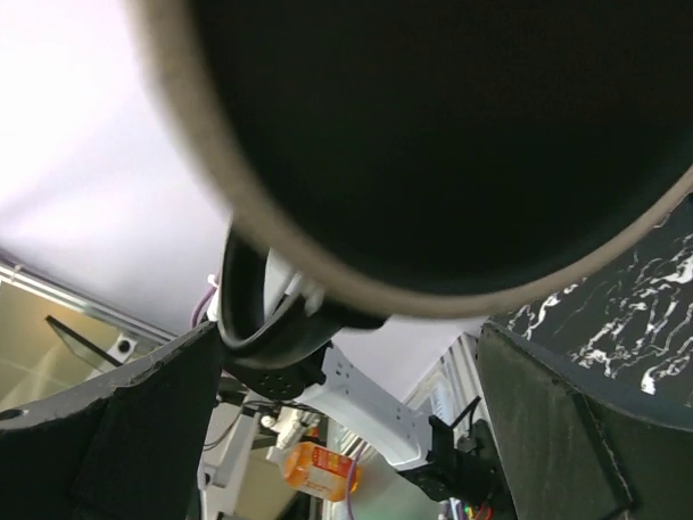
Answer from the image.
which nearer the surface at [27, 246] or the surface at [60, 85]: the surface at [60, 85]
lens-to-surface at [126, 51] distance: 65.4 centimeters
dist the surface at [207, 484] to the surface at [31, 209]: 56.2 centimeters
